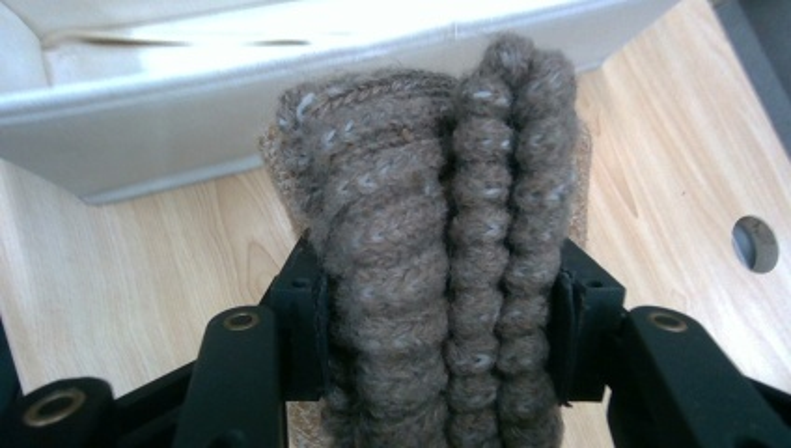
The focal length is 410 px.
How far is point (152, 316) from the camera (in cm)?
22.6
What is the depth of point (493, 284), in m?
0.08
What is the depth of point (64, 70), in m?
0.23
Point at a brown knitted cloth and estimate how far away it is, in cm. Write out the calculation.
Location: (420, 165)
Endpoints: (311, 244), (560, 240)
Size in the image = √((560 - 311)² + (244 - 240)²) = 249 px
Real size ≈ 4.9 cm
Depth = focal length · real size / size in the image = 410 · 4.9 / 249 = 8.1 cm
